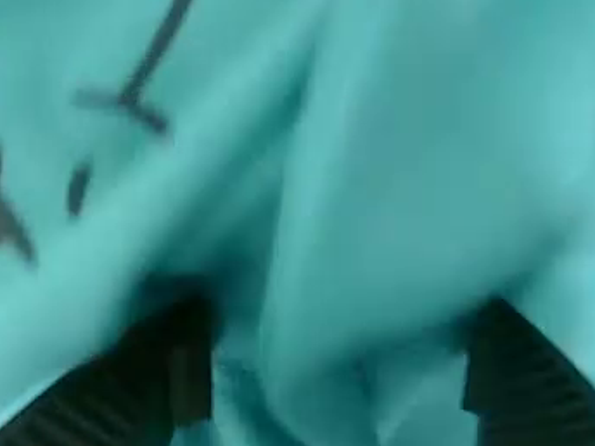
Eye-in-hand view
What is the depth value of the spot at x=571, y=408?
0.103 m
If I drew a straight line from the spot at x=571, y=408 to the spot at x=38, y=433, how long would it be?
0.067 m
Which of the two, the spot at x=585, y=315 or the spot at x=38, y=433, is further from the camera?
the spot at x=585, y=315
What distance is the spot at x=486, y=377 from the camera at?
0.111 m
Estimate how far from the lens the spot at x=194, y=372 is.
0.118 m
